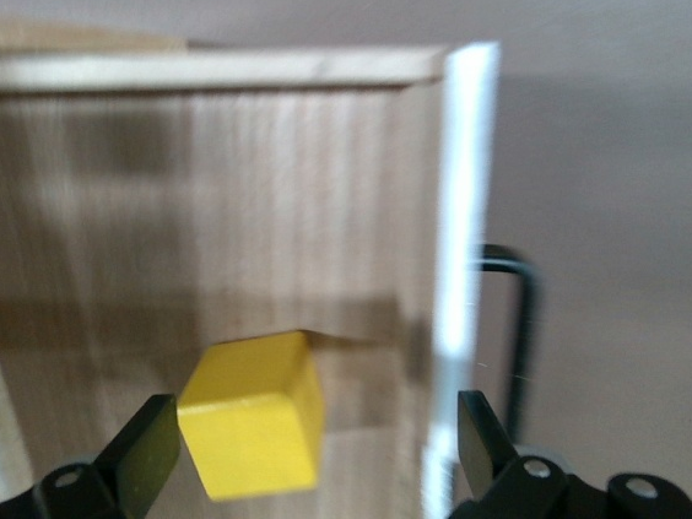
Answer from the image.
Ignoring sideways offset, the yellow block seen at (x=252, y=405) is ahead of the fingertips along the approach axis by 1.1cm.
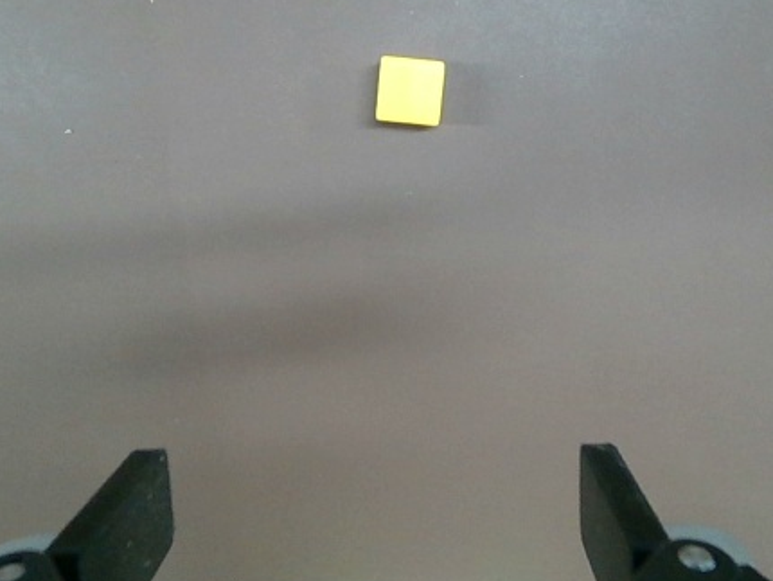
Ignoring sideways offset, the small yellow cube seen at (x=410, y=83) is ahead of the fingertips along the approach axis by 40.7cm.
